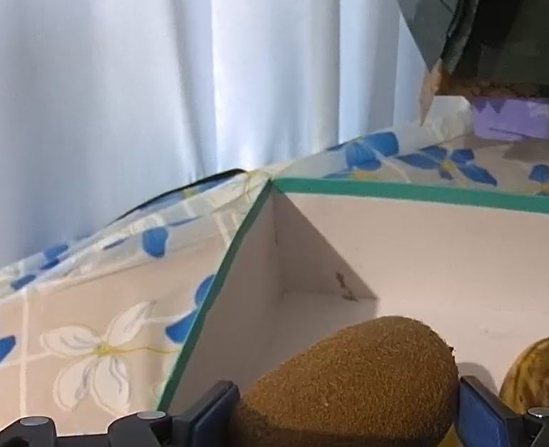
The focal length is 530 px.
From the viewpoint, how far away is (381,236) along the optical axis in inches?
14.85

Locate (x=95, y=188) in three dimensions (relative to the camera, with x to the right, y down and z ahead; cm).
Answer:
(-19.5, -4.0, 55.5)

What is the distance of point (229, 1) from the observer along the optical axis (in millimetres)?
510

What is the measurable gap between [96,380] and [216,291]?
0.504ft

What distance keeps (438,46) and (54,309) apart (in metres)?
0.40

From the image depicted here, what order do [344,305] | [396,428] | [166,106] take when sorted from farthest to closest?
[166,106] → [344,305] → [396,428]

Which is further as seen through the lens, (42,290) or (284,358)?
(42,290)

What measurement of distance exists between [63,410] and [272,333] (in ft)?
0.56

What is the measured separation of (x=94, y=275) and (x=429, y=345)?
15.53 inches

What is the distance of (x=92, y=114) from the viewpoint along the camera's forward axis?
1.679 feet

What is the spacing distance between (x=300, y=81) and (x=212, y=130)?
4.42 inches

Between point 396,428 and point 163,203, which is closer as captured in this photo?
point 396,428

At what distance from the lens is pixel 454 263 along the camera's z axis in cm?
37.3

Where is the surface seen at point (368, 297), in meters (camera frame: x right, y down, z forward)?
(0.074, 0.058, 0.414)

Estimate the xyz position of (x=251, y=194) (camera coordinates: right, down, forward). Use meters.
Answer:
(-0.023, -0.028, 0.525)

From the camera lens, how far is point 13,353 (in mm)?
405

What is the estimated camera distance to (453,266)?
37.6 centimetres

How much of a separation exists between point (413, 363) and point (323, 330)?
26.8cm

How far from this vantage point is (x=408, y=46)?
63.2 centimetres

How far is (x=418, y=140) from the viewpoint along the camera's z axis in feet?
1.96

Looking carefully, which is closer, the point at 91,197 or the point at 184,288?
the point at 184,288

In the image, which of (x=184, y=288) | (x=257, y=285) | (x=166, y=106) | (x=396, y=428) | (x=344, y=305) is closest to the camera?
(x=396, y=428)

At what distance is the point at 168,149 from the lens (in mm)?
576
